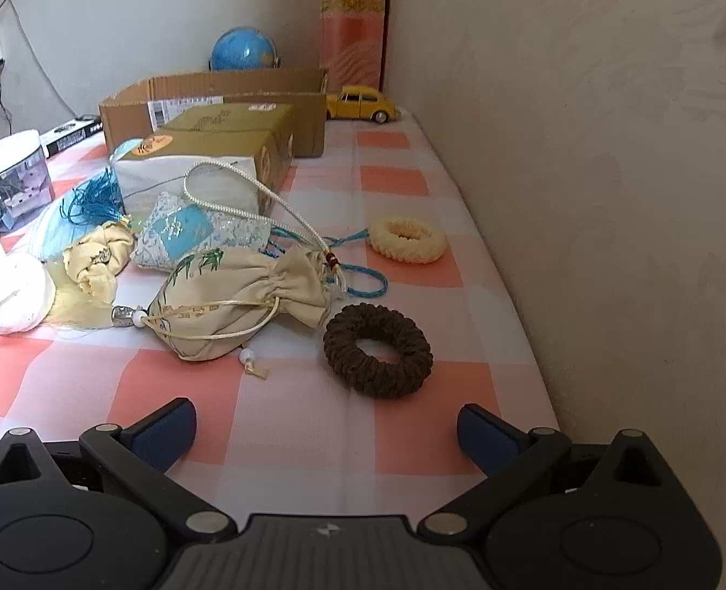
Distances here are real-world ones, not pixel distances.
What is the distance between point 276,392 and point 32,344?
0.141m

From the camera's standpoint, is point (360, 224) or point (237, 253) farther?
point (360, 224)

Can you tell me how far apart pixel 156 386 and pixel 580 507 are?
0.161m

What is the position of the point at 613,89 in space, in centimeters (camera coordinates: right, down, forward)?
(10.8, -8.8, 13.2)

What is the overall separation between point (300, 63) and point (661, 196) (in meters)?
1.316

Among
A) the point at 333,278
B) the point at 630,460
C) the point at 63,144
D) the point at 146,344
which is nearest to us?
the point at 630,460

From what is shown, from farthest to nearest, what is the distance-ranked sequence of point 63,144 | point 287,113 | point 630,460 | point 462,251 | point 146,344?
point 63,144, point 287,113, point 462,251, point 146,344, point 630,460

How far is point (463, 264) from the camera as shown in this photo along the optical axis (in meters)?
0.247

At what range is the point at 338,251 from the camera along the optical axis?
0.245 metres

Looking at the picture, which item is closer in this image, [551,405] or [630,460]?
[630,460]

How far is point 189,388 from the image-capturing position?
0.511ft

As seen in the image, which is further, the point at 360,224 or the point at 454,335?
the point at 360,224

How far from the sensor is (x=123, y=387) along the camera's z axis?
0.495 feet

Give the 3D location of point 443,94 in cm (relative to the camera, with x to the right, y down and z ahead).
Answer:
(8.9, -21.3, 38.9)

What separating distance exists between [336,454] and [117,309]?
0.131m

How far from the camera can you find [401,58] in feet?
2.088

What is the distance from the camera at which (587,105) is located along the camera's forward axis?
0.500 ft

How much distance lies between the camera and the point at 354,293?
21.3cm

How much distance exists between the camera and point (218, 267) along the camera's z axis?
177 millimetres

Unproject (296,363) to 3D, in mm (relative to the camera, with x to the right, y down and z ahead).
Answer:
(-29, 30, 173)

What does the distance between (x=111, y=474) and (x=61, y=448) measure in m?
0.020

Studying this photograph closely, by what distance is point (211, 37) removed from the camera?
3.509ft

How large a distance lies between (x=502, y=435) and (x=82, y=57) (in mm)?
1653
